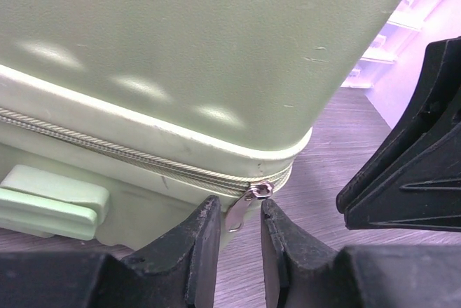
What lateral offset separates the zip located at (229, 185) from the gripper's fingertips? 0.005 m left
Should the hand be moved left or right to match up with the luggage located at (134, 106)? left
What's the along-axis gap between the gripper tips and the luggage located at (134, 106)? 0.010 m
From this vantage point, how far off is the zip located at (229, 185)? 0.142 m
